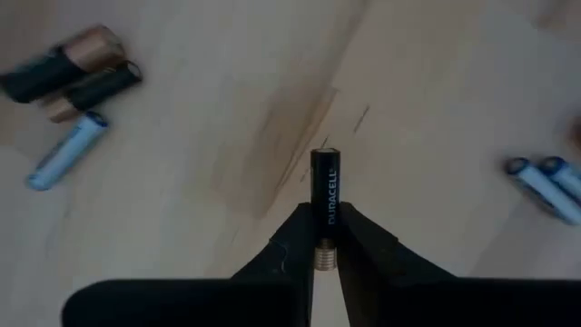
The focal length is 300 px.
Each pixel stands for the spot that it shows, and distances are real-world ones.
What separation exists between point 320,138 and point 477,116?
0.07m

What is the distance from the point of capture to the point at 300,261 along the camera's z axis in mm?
64

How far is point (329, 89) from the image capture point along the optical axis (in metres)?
0.13

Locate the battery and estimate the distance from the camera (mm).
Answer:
(324, 208), 96 mm

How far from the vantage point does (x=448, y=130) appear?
0.456ft

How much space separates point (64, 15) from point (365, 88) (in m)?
0.14

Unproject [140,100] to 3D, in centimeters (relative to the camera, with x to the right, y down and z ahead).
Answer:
(-6.9, -3.0, 13.3)

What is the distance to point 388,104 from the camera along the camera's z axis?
5.36 inches

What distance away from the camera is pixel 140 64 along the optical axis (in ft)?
0.43

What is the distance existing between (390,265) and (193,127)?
0.350ft

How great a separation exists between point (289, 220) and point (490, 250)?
0.12 meters

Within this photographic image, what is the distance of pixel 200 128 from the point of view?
0.14 metres

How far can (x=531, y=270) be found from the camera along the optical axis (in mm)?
153

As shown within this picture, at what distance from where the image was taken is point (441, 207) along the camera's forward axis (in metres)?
0.14

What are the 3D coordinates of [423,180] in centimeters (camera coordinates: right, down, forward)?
(6.4, 0.7, 14.3)
